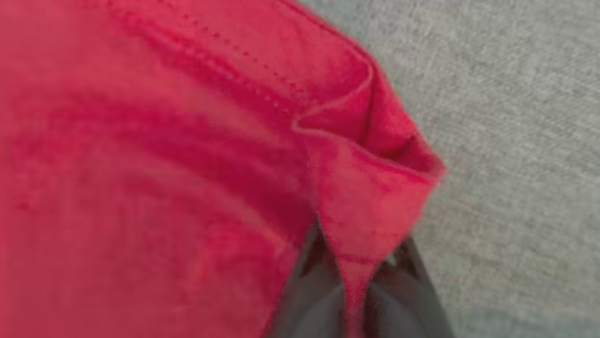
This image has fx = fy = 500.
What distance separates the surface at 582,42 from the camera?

120 mm.

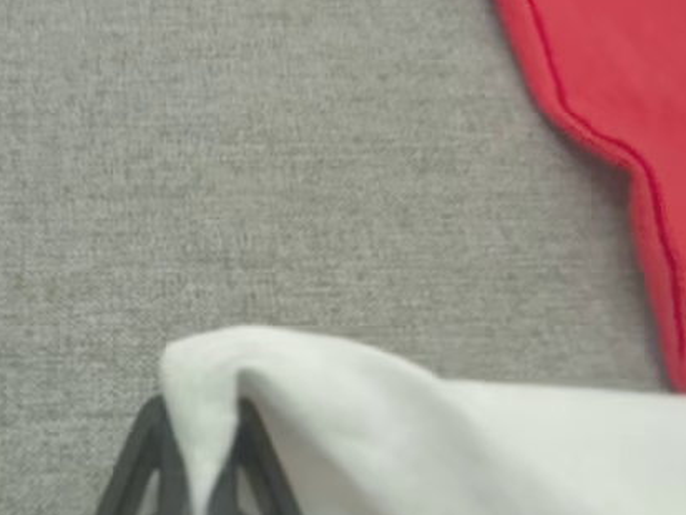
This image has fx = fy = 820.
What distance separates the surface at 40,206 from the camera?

133 mm.

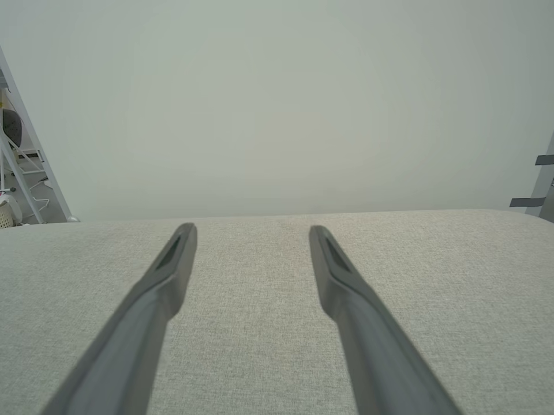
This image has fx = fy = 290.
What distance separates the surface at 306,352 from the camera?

235 mm.

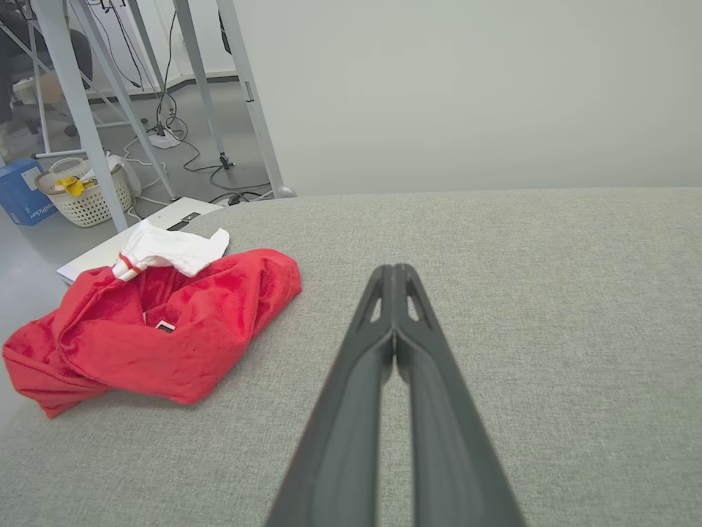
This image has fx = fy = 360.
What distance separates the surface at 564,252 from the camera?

296 mm.

